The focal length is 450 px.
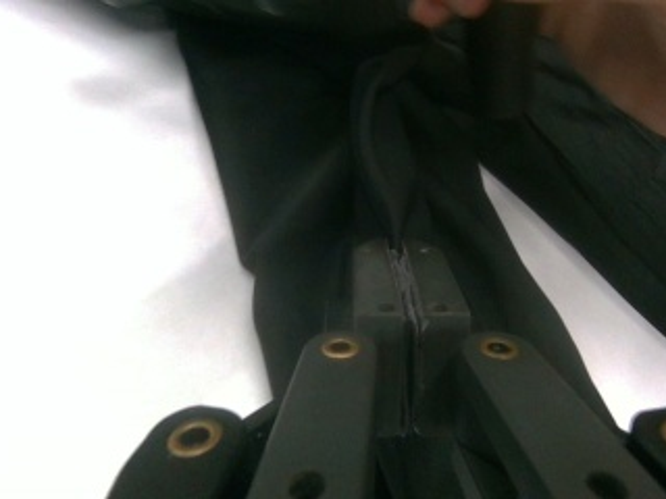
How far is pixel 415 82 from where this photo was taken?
209 millimetres

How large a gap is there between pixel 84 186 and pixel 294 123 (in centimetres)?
7.4

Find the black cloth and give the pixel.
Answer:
(392,179)

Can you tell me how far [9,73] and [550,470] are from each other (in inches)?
6.72

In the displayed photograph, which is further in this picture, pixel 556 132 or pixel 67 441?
pixel 556 132

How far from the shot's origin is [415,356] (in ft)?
0.261

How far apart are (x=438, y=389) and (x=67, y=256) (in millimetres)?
100

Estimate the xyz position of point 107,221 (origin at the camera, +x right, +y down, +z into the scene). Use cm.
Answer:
(-6.4, -0.8, 12.9)

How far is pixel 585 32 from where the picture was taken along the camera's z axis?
138mm

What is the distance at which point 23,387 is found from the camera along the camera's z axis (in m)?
0.104

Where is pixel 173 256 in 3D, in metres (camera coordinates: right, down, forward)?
(-0.046, 0.002, 0.131)

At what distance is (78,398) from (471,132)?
18.3 cm

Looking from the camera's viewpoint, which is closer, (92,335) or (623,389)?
(92,335)

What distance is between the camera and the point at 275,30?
173mm

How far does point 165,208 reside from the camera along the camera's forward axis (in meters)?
0.137

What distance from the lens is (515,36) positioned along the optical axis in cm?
14.6

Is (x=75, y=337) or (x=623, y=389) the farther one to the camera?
(x=623, y=389)

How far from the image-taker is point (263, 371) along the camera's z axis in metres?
0.119
